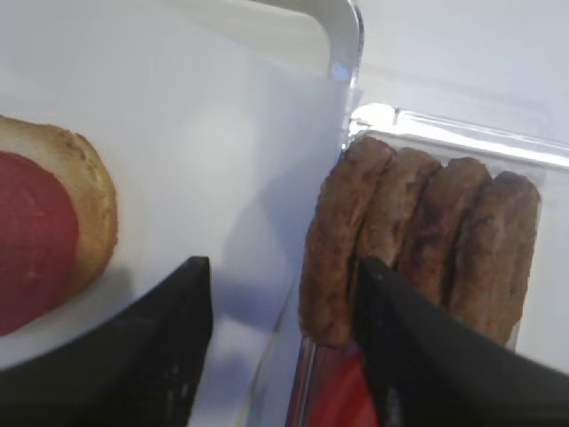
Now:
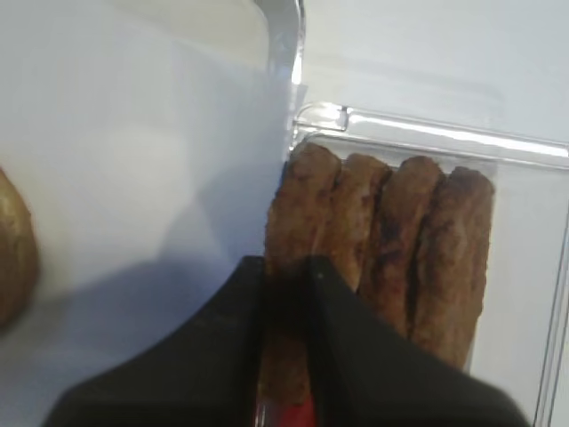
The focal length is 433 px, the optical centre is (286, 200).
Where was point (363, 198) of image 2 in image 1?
[407, 184]
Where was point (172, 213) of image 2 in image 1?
[234, 200]
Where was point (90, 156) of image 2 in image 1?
[168, 145]
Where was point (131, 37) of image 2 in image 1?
[210, 45]
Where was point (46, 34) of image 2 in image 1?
[141, 40]
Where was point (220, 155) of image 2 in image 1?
[280, 151]
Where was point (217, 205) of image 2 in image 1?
[273, 195]
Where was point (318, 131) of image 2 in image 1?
[373, 128]
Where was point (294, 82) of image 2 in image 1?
[352, 87]
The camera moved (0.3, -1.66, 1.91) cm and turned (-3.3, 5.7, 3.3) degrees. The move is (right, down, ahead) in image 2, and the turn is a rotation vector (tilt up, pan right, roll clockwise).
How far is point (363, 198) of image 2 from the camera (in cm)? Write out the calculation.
In image 1: (407, 184)
Lens distortion: small
With the camera's turn undone = (407, 184) rotated by (3.3, -5.7, -3.3) degrees = (360, 154)
Parallax in y = 154 − 198 = -44 px
Pixels from centre = 154 − 200 = -46 px
Depth = (focal length × move down − pixels from centre × move ahead) ÷ parallax = (433 × (-1.66) − (-46) × 1.91) ÷ (-44) = (-718.78 − (-87.86)) ÷ (-44) = -630.92 ÷ (-44) = 14.3 cm
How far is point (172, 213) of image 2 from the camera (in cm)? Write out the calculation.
In image 1: (234, 200)
Lens distortion: small
With the camera's turn undone = (234, 200) rotated by (3.3, -5.7, -3.3) degrees = (189, 179)
Parallax in y = 179 − 213 = -34 px
Pixels from centre = 179 − 200 = -21 px
Depth = (focal length × move down − pixels from centre × move ahead) ÷ parallax = (433 × (-1.66) − (-21) × 1.91) ÷ (-34) = (-718.78 − (-40.11)) ÷ (-34) = -678.67 ÷ (-34) = 20.0 cm
